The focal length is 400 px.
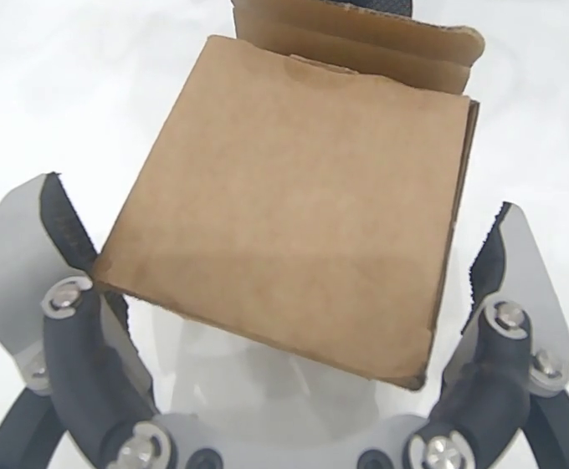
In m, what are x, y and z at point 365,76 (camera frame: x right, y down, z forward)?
(0.024, -0.046, 0.113)

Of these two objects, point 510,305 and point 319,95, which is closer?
point 510,305

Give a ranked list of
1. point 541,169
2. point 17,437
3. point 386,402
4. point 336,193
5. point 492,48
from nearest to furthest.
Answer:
point 17,437, point 336,193, point 386,402, point 541,169, point 492,48

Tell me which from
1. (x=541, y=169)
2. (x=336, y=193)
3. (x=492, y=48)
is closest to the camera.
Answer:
(x=336, y=193)

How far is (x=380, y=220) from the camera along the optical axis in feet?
0.330

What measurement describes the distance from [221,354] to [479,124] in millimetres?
162

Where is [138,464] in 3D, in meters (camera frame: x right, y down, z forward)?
(-0.020, 0.032, 0.059)

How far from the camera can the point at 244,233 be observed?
0.097 m

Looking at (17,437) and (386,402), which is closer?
(17,437)

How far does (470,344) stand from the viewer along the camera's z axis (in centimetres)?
8.5

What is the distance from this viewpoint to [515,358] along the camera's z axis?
0.258ft

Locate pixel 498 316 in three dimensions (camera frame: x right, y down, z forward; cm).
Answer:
(4.5, 1.7, 8.5)

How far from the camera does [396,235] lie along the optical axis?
101mm

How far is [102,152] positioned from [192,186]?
0.121 m

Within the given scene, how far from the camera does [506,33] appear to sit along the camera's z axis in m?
0.208

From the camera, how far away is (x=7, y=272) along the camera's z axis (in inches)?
3.42

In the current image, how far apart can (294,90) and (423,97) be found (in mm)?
37

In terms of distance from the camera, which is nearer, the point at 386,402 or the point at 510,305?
the point at 510,305

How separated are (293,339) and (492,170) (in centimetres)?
14.3

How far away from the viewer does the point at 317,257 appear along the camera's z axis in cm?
9.6

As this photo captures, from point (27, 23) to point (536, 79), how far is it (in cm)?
29.7

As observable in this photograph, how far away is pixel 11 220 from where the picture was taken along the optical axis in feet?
0.307

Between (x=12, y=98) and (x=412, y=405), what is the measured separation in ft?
0.814
